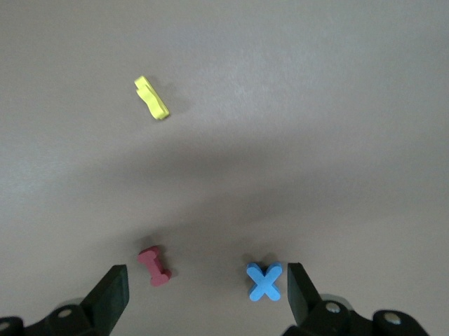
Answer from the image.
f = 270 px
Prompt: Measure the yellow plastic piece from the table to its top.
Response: 1.5 cm

